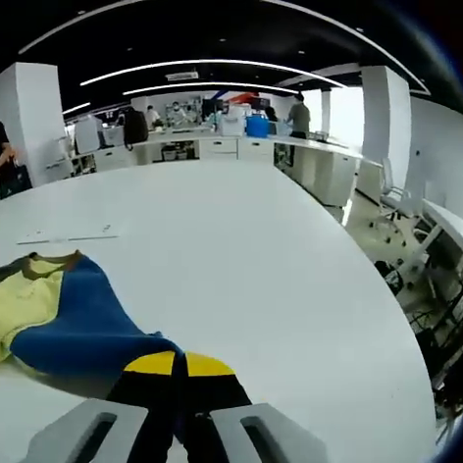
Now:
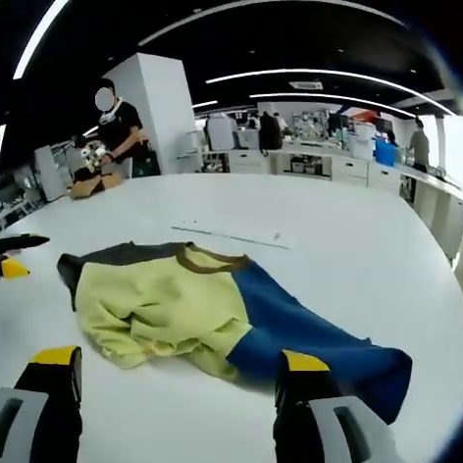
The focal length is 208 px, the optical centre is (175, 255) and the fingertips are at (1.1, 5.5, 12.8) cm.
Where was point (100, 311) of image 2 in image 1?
out of view
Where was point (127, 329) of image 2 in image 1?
out of view
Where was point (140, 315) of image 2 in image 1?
out of view
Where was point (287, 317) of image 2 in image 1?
[90, 308]
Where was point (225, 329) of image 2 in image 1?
[21, 329]
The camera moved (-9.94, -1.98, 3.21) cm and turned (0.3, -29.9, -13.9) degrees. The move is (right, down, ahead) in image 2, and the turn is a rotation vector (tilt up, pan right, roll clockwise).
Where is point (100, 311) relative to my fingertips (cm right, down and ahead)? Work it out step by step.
Same point in image 1: out of view, so can't triangulate
Estimated depth ≈ 22.7 cm
Right of the camera ≈ -8.8 cm
Down from the camera ≈ 6.6 cm
From the fingertips = (right, down, depth) - fingertips = (-8.8, 6.6, 22.7) - (1.1, 5.5, 12.8) = (-9.9, 1.1, 9.9) cm
Between the fingers? no
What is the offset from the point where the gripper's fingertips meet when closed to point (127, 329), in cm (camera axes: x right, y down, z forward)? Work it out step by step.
Same point in image 1: out of view, so can't triangulate
Estimated depth ≈ 22.8 cm
Right of the camera ≈ -5.6 cm
Down from the camera ≈ 8.7 cm
From the fingertips = (right, down, depth) - fingertips = (-5.6, 8.7, 22.8) - (1.1, 5.5, 12.8) = (-6.7, 3.2, 10.0) cm
Between the fingers? no
